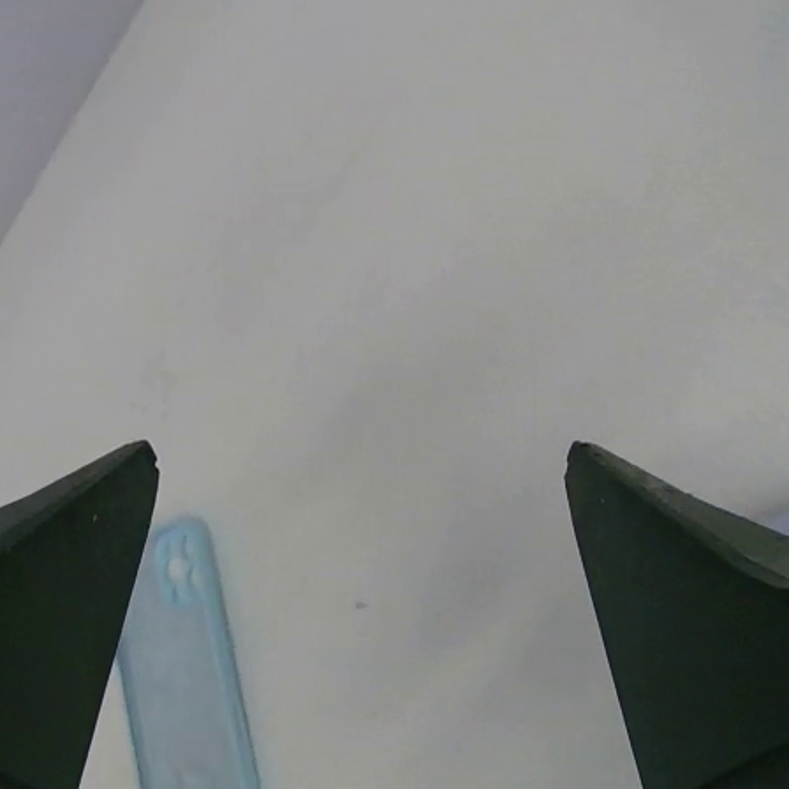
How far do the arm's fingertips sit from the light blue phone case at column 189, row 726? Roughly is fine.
The light blue phone case at column 189, row 726 sits 12 inches from the gripper's fingertips.
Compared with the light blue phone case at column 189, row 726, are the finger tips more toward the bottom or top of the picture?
The finger tips are closer to the top edge than the light blue phone case at column 189, row 726.
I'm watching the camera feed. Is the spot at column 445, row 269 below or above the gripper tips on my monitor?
In the image, the spot at column 445, row 269 is above the gripper tips.
